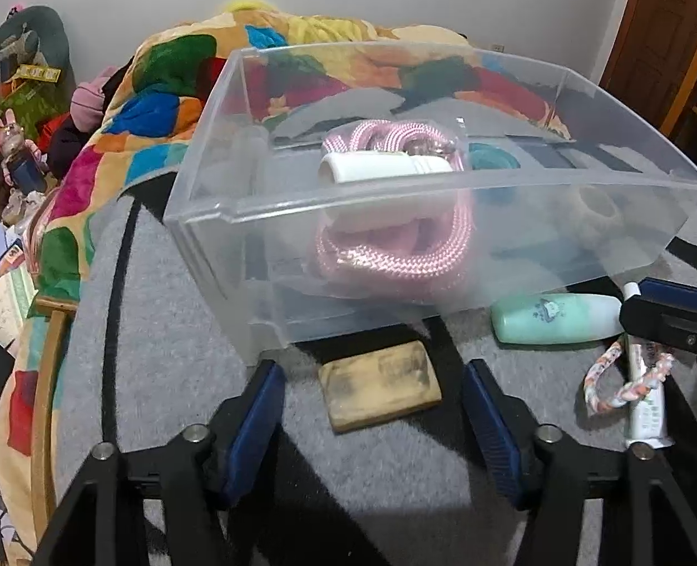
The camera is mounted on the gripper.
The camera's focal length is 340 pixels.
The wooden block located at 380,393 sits 0.11 m from the camera.
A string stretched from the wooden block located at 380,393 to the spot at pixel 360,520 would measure 0.05 m.
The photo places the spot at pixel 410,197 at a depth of 0.08 m.
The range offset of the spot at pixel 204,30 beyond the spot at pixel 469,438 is 0.36 m.
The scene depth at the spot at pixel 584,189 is 0.09 m.
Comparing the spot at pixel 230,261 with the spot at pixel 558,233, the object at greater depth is the spot at pixel 558,233.
